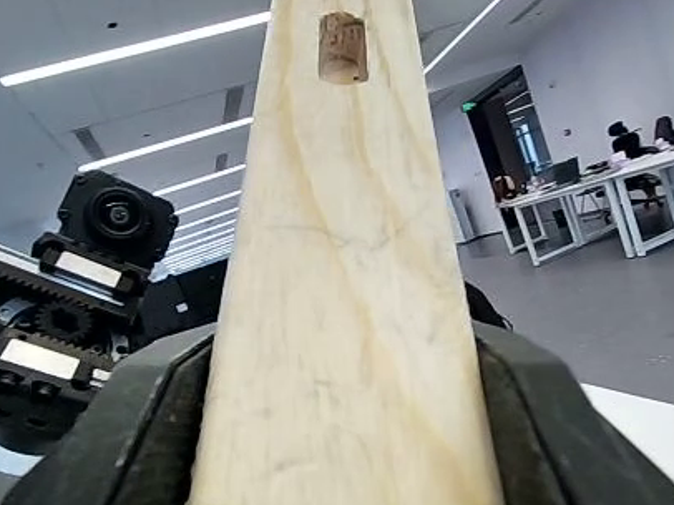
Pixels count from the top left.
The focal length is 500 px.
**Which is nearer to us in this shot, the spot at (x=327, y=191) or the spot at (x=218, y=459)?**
The spot at (x=218, y=459).

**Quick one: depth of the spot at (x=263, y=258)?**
8.4cm.

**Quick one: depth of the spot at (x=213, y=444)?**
6.6cm.

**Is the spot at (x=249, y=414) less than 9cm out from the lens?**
Yes.

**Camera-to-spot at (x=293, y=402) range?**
6.9cm.

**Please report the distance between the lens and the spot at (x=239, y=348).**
7.5cm.

